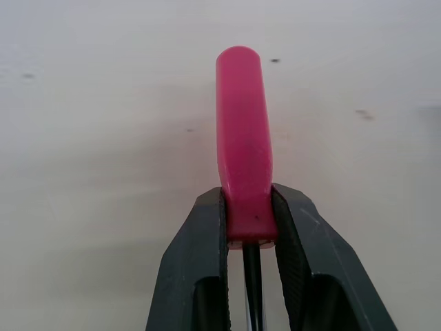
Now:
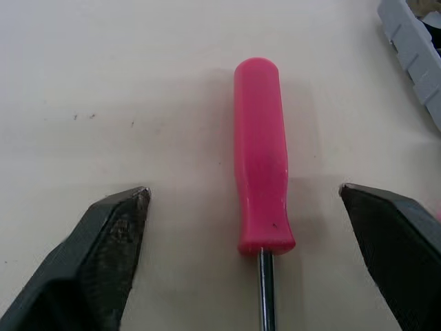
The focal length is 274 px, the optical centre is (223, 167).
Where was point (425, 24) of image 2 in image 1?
out of view
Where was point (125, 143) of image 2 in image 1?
out of view
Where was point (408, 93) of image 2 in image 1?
out of view
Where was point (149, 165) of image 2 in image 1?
out of view
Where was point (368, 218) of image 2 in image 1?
on the gripper
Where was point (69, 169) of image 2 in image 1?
out of view
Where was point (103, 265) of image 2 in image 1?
on the gripper
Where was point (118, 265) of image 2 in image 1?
on the gripper
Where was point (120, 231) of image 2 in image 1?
on the gripper
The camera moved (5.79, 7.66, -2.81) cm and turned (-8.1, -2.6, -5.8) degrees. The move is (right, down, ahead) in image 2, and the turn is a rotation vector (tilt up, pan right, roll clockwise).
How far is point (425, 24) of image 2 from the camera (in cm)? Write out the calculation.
In image 1: out of view, so can't triangulate
Depth by eye ~ 13.6 cm
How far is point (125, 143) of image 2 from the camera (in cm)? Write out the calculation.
In image 1: out of view, so can't triangulate
Depth by eye ~ 10.9 cm
